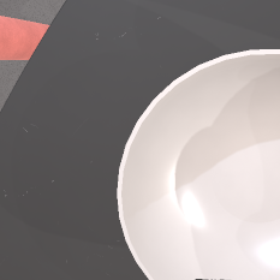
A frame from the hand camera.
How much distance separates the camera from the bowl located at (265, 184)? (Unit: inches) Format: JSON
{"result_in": 12.6}

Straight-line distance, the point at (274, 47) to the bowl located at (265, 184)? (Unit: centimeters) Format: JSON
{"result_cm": 11.0}

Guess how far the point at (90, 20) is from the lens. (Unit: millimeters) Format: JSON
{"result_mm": 332}

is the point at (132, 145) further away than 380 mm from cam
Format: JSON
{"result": false}

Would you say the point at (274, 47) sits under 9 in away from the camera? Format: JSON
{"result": false}

